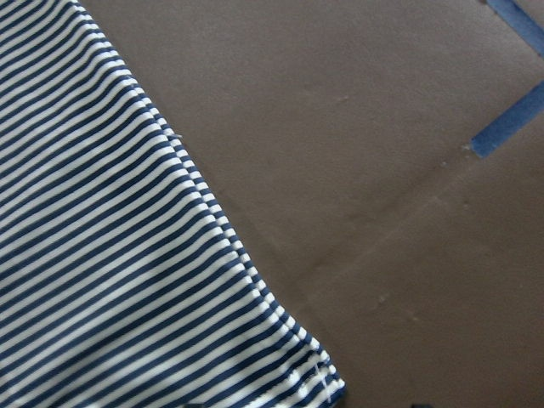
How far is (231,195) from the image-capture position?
17.9 cm

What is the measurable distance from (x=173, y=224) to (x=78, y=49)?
4.03 inches

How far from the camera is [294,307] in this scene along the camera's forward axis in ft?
0.55

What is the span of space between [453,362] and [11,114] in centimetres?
23.3

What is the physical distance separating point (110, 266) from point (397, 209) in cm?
12.7

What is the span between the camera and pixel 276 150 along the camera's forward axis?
181 mm

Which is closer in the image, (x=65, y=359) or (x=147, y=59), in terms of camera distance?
(x=65, y=359)

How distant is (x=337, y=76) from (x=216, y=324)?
0.408 ft

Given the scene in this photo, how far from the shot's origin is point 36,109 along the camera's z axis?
0.19 metres

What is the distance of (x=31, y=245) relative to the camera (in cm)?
17.6

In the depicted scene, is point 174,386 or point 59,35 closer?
point 174,386

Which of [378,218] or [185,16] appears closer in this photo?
[378,218]

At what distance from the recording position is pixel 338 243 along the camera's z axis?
0.17m

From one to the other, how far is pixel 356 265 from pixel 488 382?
69mm

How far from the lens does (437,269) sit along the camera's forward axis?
0.17 meters

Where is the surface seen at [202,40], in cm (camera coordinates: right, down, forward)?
(-3.5, -8.0, 19.3)

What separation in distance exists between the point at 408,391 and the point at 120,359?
0.12m

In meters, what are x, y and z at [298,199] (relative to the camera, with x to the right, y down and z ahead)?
(0.011, -0.002, 0.176)

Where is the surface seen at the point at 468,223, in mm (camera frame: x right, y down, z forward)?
(84, 9, 169)

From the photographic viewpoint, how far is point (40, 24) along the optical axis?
20.2cm

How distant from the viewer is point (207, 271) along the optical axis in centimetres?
16.7
